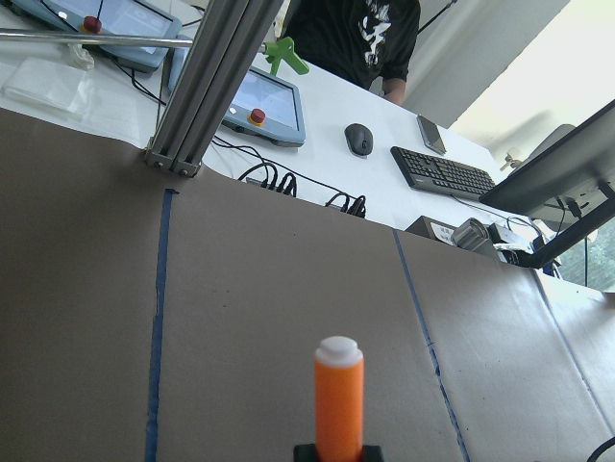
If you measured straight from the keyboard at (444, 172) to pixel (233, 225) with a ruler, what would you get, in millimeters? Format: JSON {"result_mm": 854}
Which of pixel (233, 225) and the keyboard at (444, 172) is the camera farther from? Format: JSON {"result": "keyboard at (444, 172)"}
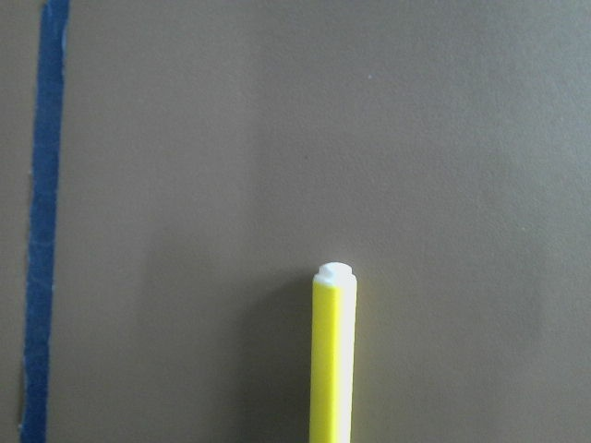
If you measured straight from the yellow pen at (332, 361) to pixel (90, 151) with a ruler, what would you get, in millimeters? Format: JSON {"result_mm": 118}
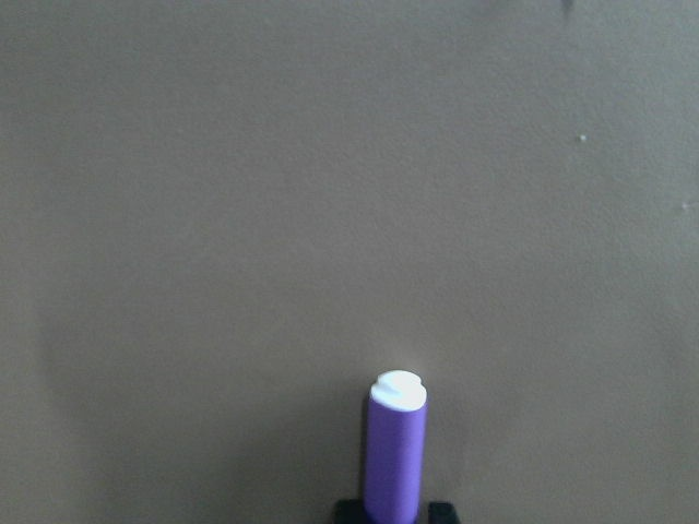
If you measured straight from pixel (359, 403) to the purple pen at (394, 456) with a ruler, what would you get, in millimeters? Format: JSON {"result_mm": 18}
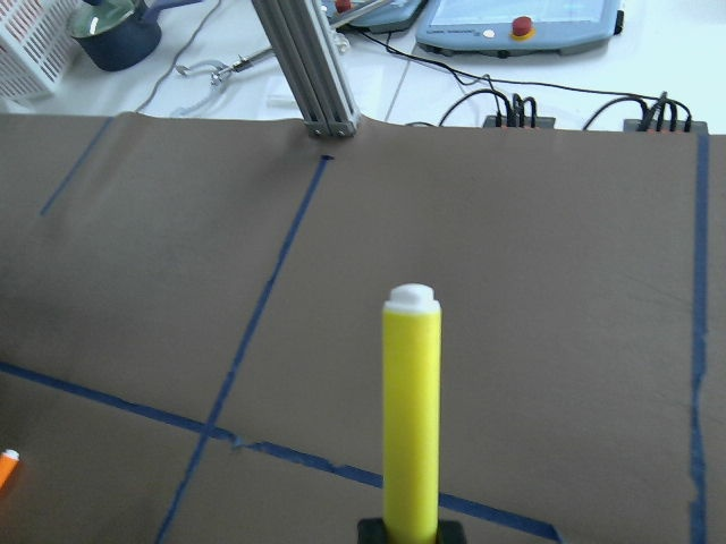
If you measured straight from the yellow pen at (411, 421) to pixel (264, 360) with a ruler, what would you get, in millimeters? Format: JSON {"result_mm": 403}
